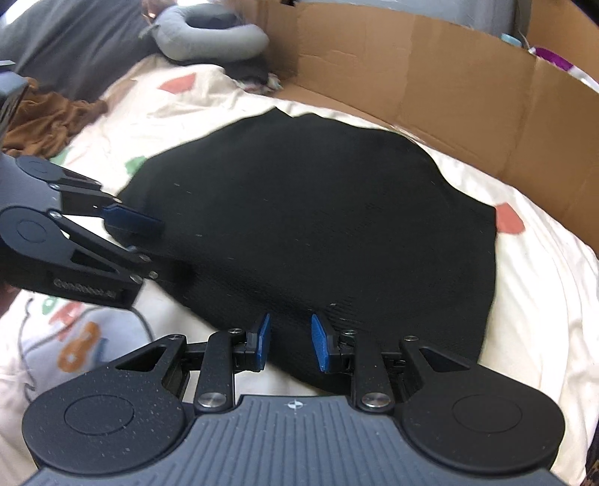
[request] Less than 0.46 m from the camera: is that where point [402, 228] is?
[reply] Yes.
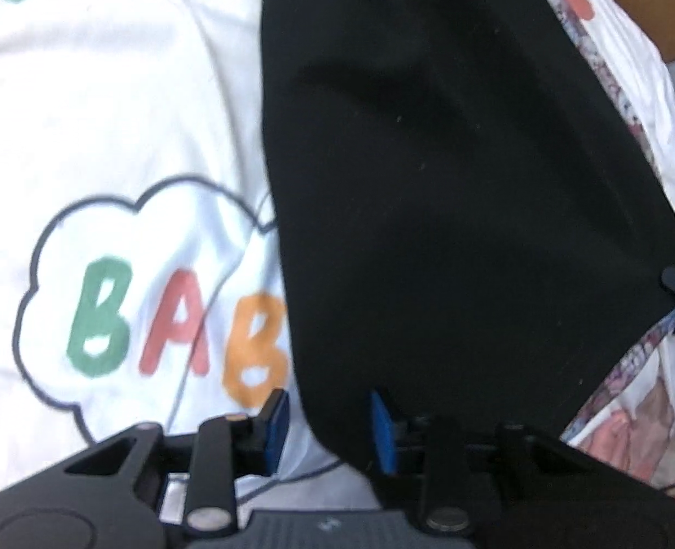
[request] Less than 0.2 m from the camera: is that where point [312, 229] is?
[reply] Yes.
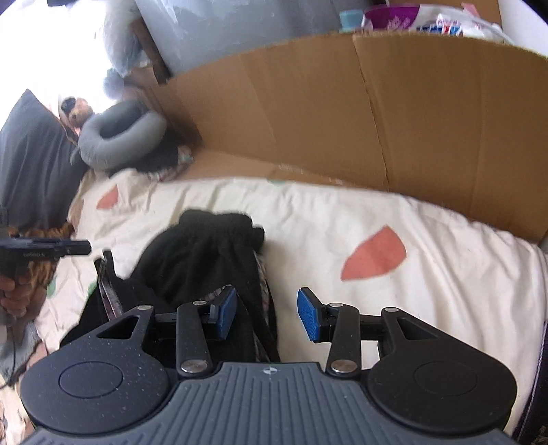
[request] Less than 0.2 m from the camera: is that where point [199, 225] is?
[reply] No.
